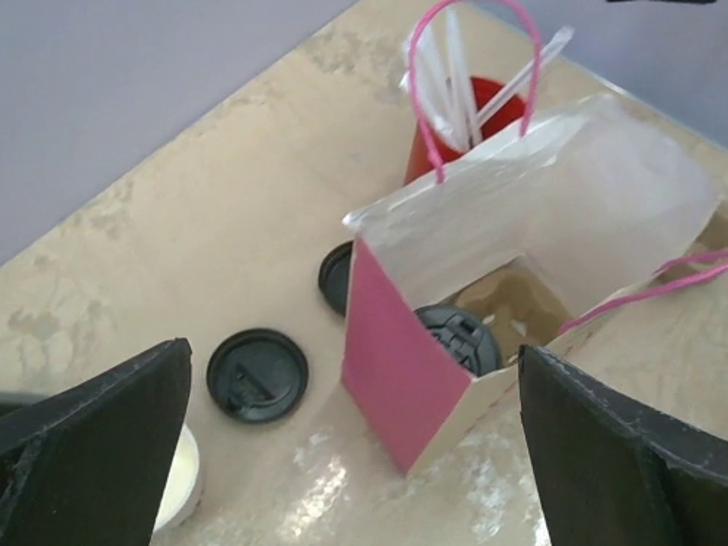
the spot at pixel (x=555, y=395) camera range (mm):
117
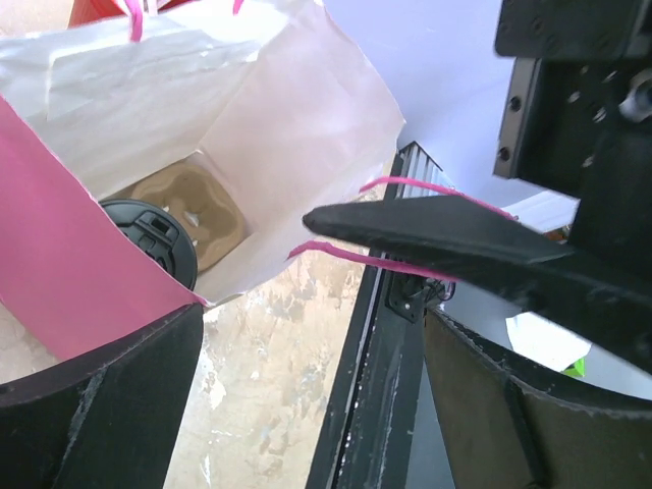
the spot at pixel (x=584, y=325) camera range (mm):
119
